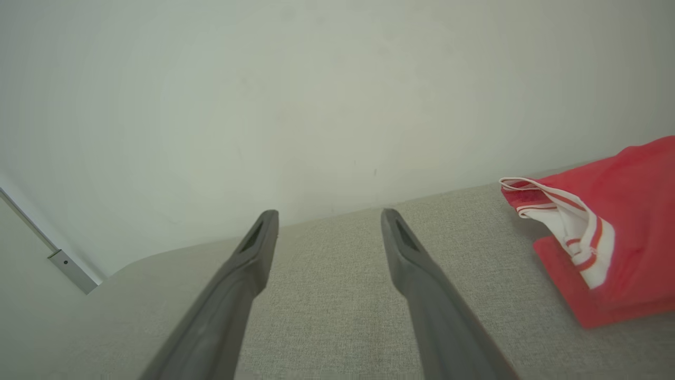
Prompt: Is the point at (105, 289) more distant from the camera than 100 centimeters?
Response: no

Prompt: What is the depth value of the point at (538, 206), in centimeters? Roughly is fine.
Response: 22 centimeters

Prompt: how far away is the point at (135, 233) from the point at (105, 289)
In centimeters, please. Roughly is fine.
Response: 34 centimeters

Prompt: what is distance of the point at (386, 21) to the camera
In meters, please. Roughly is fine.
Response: 0.39 meters

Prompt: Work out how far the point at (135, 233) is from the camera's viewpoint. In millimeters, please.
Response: 749 millimeters

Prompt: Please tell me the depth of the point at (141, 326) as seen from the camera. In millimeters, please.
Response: 312 millimeters

